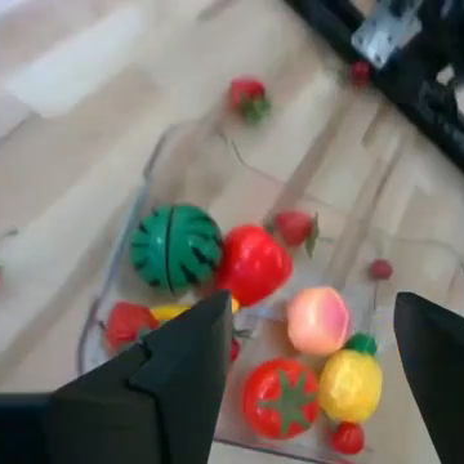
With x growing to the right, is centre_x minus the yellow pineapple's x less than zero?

Yes

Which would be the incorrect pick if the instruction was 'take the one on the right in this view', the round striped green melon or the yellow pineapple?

The round striped green melon

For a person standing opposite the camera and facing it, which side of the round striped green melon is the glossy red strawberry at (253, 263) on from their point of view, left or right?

Left

